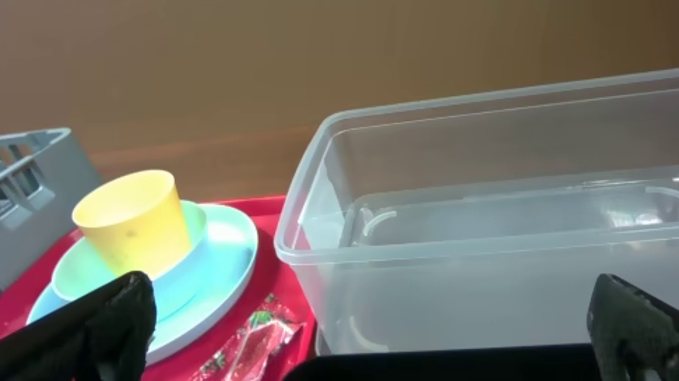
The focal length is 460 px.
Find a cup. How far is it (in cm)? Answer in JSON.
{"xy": [126, 215], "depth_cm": 33.4}
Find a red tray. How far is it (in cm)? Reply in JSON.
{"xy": [2, 318], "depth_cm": 38.2}
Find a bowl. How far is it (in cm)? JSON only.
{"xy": [83, 274], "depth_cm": 36.8}
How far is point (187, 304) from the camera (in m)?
0.35
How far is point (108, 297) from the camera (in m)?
0.08
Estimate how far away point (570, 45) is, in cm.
57.3
